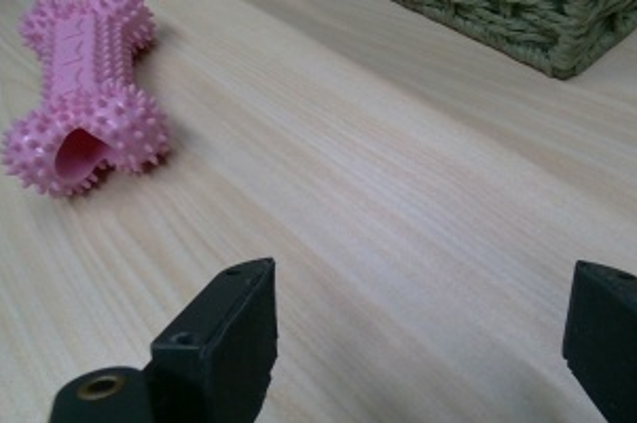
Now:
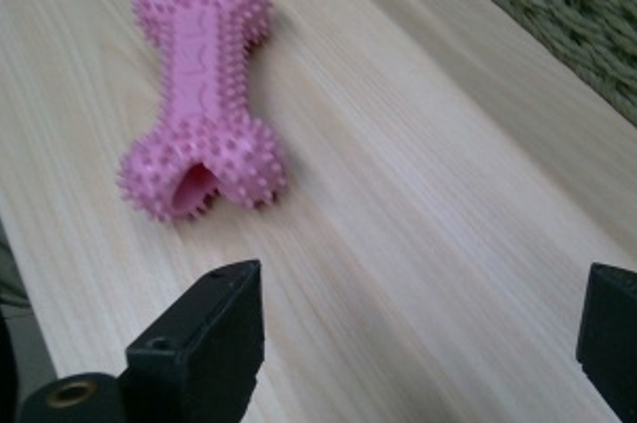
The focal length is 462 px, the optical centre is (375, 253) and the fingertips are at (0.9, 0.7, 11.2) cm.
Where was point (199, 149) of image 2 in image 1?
[76, 115]
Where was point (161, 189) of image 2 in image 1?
[41, 154]
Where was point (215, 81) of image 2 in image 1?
[92, 63]
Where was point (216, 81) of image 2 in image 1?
[93, 64]
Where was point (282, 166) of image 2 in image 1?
[160, 122]
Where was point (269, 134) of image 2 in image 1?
[141, 93]
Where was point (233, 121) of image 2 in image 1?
[106, 87]
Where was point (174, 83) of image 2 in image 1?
[54, 73]
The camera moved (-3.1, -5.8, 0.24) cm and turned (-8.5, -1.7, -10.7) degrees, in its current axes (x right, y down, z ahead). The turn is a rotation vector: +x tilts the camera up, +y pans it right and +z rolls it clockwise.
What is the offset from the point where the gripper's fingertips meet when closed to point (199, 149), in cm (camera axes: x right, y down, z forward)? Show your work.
In image 1: (76, 115)
Lens distortion: small
With the camera's turn undone = (76, 115) rotated by (8.5, 1.7, 10.7) degrees = (115, -16)
Shift in y = -16 - 149 = -165 px
Pixels from centre = -16 - 253 = -269 px
Depth = (focal length · move down - pixels from centre · move ahead) / shift = (462 · (-5.8) - (-269) · 0.24) / (-165) = (-2679.6 - (-64.56)) / (-165) = -2615.04 / (-165) = 15.8 cm
Right of the camera = (x - centre x) · depth / focal length = (199 - 375) · 15.8 / 462 = -6.0 cm
Down from the camera = (y - centre y) · depth / focal length = (149 - 253) · 15.8 / 462 = -3.6 cm
Offset = (right, down, depth) - fingertips = (-6.0, -3.6, 15.8) - (0.9, 0.7, 11.2) = (-6.9, -4.3, 4.6) cm
Would closing now pinch that exact spot? no
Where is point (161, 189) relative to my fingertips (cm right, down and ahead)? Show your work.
In image 1: (41, 154)
Lens distortion: small
With the camera's turn undone = (41, 154) rotated by (8.5, 1.7, 10.7) degrees = (75, 20)
Shift in y = 20 - 189 = -169 px
Pixels from centre = 20 - 253 = -233 px
Depth = (focal length · move down - pixels from centre · move ahead) / shift = (462 · (-5.8) - (-233) · 0.24) / (-169) = (-2679.6 - (-55.92)) / (-169) = -2623.68 / (-169) = 15.5 cm
Right of the camera = (x - centre x) · depth / focal length = (161 - 375) · 15.5 / 462 = -7.2 cm
Down from the camera = (y - centre y) · depth / focal length = (189 - 253) · 15.5 / 462 = -2.1 cm
Offset = (right, down, depth) - fingertips = (-7.2, -2.1, 15.5) - (0.9, 0.7, 11.2) = (-8.1, -2.8, 4.3) cm
Would closing now pinch that exact spot? no
